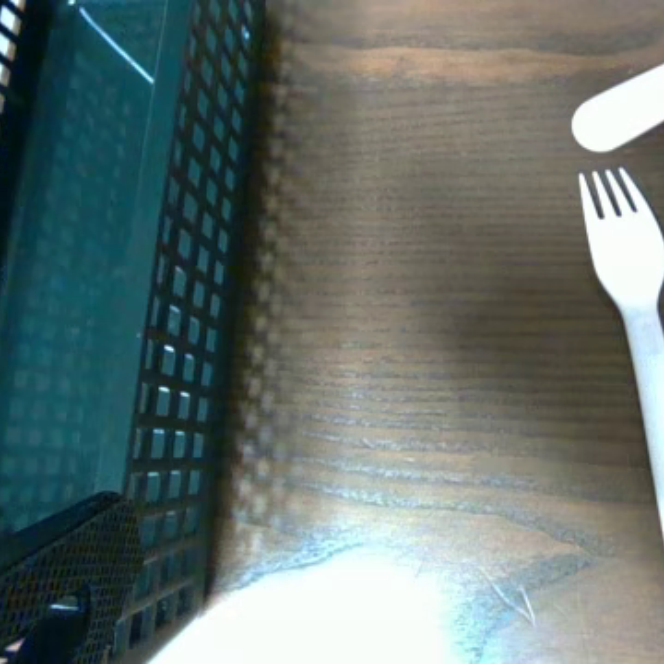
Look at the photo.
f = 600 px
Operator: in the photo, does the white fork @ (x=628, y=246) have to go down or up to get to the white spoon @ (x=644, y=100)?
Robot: Up.
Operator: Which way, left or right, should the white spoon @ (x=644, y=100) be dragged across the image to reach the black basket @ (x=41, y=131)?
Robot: Left.
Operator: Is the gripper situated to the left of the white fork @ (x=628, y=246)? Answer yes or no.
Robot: Yes.
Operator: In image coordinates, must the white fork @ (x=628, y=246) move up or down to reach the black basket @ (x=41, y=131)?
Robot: Up.
